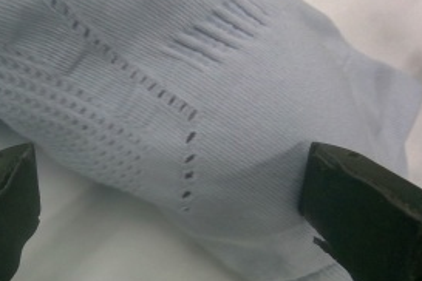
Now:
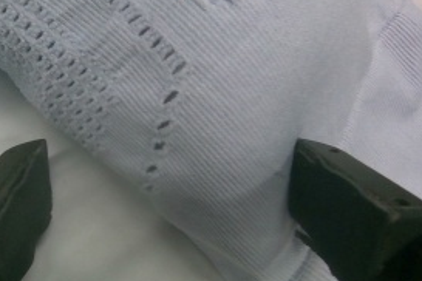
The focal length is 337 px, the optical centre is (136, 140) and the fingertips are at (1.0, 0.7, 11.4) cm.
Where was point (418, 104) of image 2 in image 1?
[381, 124]
